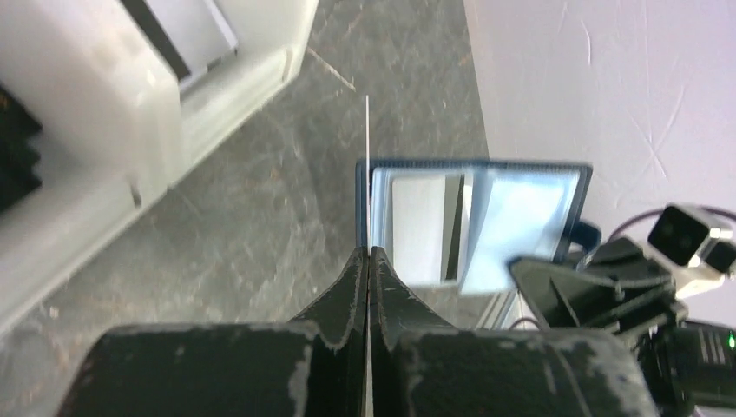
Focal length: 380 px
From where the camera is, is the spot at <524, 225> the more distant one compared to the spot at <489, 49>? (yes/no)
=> no
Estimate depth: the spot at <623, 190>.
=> The camera is 23.8 inches from the spot at <623, 190>.
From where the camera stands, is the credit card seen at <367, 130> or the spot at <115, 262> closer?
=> The nearer one is the spot at <115, 262>.
